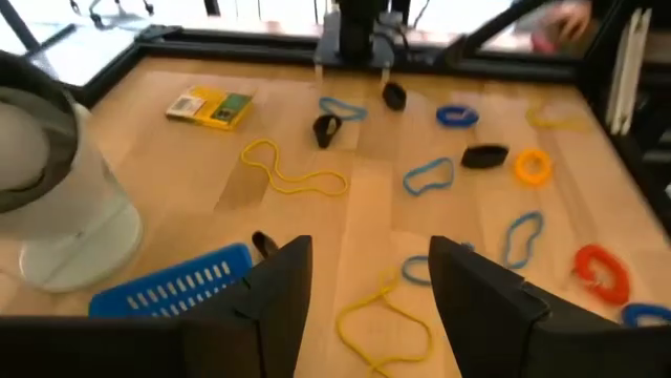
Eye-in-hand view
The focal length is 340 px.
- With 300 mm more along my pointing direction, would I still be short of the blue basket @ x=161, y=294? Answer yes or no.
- no
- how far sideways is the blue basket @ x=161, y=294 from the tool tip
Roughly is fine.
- The lateral offset of the blue basket @ x=161, y=294 from the gripper fingertips is 15 cm to the left.
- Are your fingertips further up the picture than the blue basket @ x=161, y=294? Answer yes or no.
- Yes.
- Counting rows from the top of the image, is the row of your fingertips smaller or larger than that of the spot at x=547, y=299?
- The row number is smaller for the fingertips.
